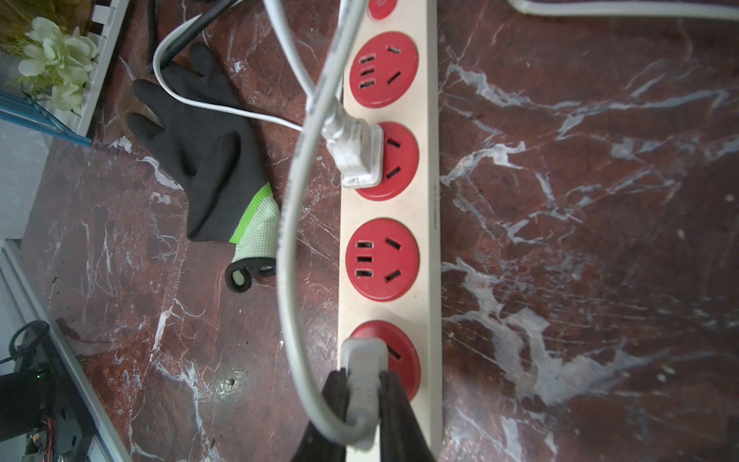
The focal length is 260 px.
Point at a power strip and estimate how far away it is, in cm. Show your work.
Location: (381, 294)
Endpoints: (340, 228), (439, 227)
Size in pixels = √((439 - 340)² + (228 - 227)²) = 99 px
Actual size ≈ 4.9 cm
Distance = focal length · actual size / size in pixels = 260 · 4.9 / 99 = 12.9 cm
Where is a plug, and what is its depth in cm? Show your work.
Location: (355, 138)
Endpoints: (352, 116), (352, 188)
Size in pixels = 188 - 116 = 72 px
Actual size ≈ 3.1 cm
Distance = focal length · actual size / size in pixels = 260 · 3.1 / 72 = 11.2 cm
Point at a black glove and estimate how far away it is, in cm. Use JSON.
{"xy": [234, 177], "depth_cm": 19.7}
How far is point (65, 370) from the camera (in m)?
0.302
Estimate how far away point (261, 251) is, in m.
0.166
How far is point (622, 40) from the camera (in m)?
0.116
